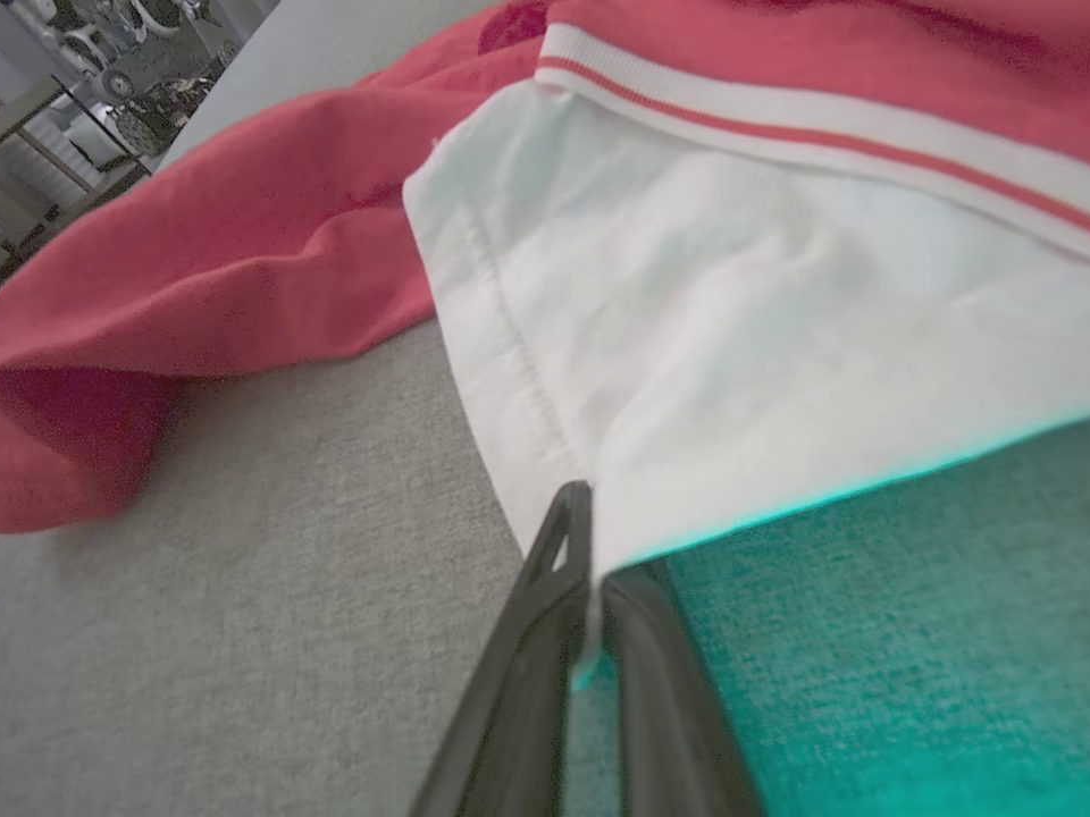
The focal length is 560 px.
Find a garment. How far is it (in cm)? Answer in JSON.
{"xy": [241, 270], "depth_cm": 13.3}
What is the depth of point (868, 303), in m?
0.10
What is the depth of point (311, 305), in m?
0.14
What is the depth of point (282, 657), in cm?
10.8
